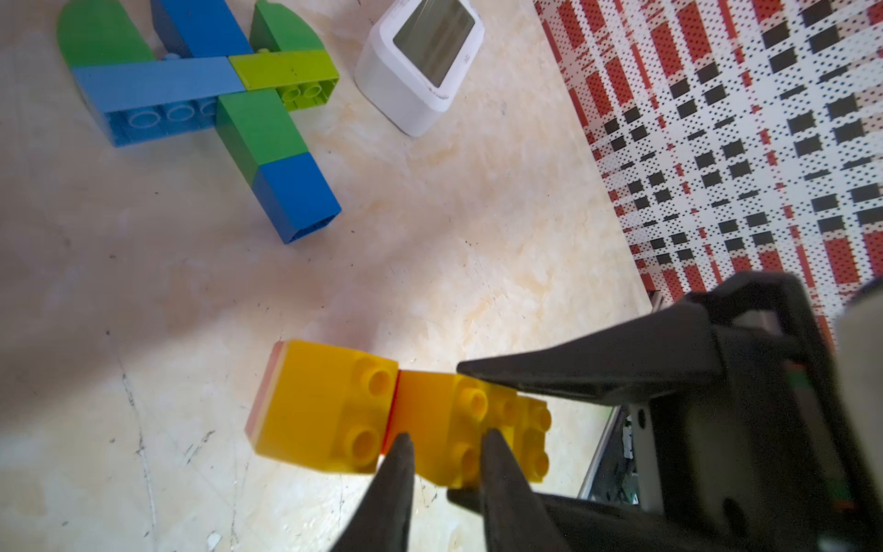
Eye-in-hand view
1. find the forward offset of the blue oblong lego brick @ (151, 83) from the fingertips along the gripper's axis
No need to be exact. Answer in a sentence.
The axial distance from the jaws to the blue oblong lego brick @ (151, 83) is 4 inches.
